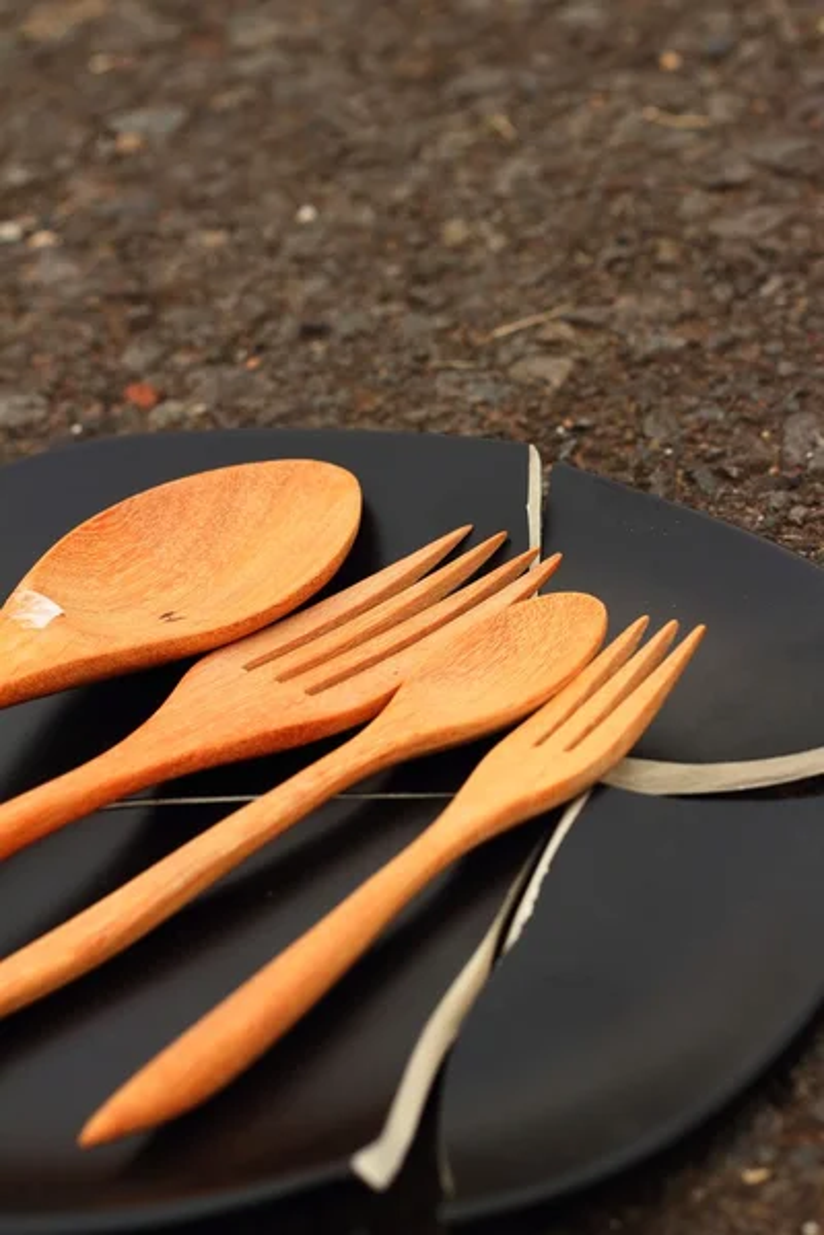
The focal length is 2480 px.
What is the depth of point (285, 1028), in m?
0.35
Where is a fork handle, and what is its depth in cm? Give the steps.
Pixel: (270, 997)
Endpoints: (85, 1145), (456, 799)
Apparent span = sqrt((456 - 85)**2 + (1145 - 799)**2) = 507 px
Actual span ~ 7.2 cm
Distance from the camera = focal length * actual span / apparent span = 2480 * 7.2 / 507 = 35.2 cm
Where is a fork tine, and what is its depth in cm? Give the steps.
Pixel: (384, 614)
Endpoints: (248, 667), (505, 538)
Apparent span = sqrt((505 - 248)**2 + (667 - 538)**2) = 288 px
Actual span ~ 5.0 cm
Distance from the camera = focal length * actual span / apparent span = 2480 * 5.0 / 288 = 43.1 cm
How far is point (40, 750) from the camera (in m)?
0.41
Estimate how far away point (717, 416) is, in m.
0.56
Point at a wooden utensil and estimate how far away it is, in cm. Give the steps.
Pixel: (464, 826)
Endpoints: (81, 1141), (674, 622)
Apparent span = sqrt((674 - 81)**2 + (1141 - 622)**2) = 788 px
Actual span ~ 12.0 cm
Distance from the camera = focal length * actual span / apparent span = 2480 * 12.0 / 788 = 37.8 cm
